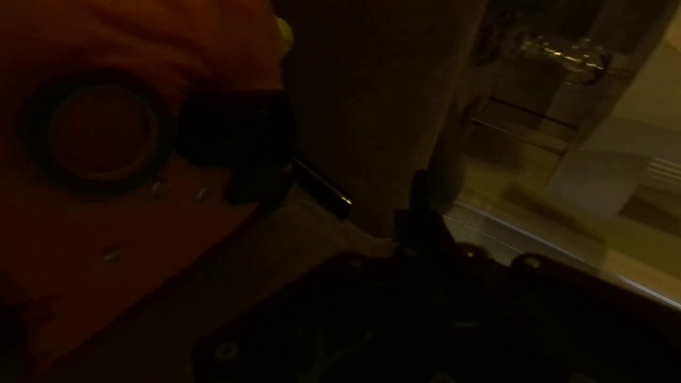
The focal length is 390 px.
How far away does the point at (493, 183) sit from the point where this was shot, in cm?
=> 180.3 cm, roughly.
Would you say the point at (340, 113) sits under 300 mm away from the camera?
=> No
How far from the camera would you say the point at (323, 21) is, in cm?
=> It's roughly 55.0 cm from the lens.
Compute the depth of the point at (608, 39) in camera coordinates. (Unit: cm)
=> Depth: 165.5 cm.
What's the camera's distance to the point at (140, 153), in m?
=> 0.359 m, roughly.
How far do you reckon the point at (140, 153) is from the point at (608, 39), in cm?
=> The distance is about 194.2 cm.
